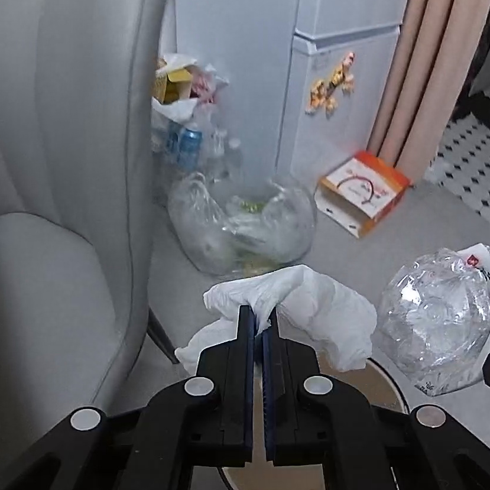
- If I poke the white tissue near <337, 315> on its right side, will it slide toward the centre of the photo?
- Yes.
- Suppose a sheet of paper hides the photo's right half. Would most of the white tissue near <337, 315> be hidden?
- Yes.
